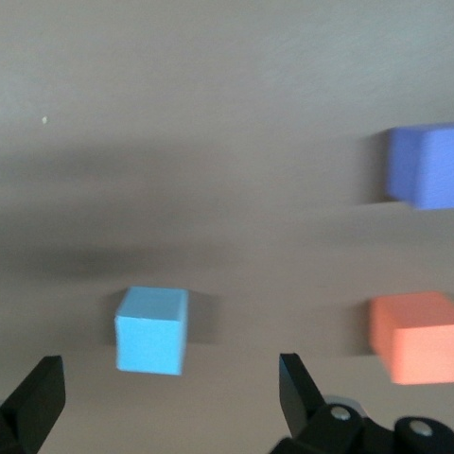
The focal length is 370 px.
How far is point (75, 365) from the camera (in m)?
0.424
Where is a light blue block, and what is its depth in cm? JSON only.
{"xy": [151, 331], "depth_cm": 32.0}
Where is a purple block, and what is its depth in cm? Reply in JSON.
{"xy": [445, 166], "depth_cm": 26.9}
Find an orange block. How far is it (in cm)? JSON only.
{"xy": [420, 337], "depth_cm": 31.9}
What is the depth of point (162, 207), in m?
0.358
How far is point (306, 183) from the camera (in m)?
0.339
